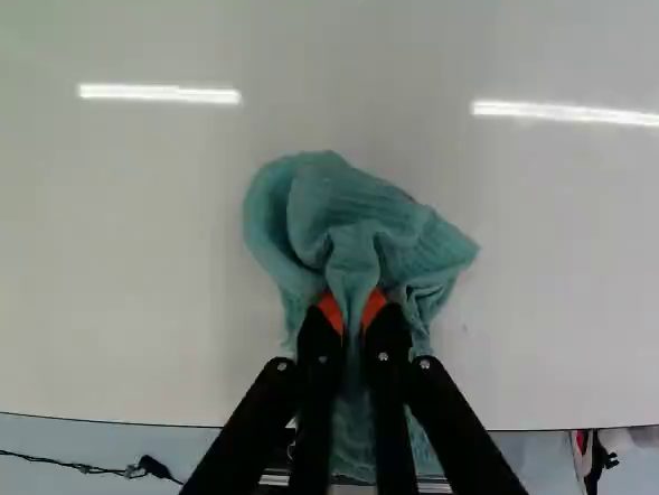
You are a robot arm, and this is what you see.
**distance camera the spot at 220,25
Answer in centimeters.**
20 cm from the camera.

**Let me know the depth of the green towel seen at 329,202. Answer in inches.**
Estimated at 7 in.

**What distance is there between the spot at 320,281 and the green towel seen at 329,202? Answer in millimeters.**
It's about 54 mm.

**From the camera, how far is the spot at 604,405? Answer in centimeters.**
Looks like 21 cm.

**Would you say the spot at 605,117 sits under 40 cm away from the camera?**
yes

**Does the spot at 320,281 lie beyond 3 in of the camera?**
yes

